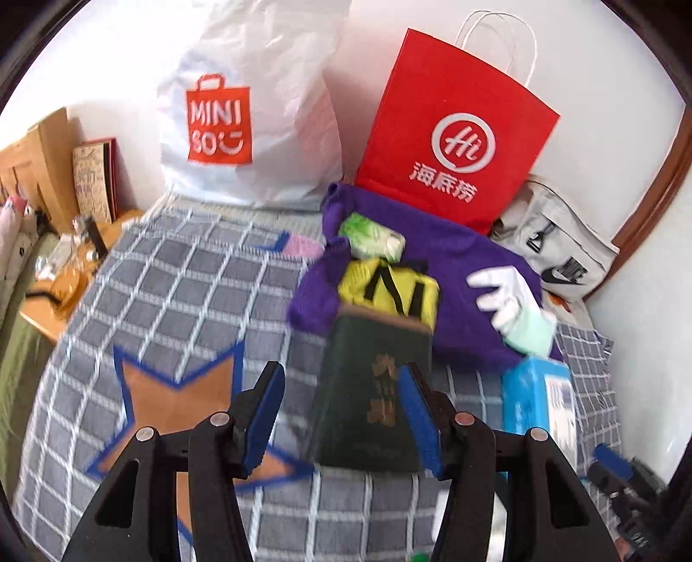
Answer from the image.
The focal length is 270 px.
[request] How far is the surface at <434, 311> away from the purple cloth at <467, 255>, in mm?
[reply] 166 mm.
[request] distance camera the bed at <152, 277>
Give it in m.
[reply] 0.226 m.
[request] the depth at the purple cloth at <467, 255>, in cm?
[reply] 36.7 cm.
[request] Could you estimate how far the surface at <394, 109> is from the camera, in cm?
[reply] 25.2 cm.
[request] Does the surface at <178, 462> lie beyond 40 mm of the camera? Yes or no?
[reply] Yes.
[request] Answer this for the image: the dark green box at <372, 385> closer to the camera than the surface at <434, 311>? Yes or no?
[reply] Yes.
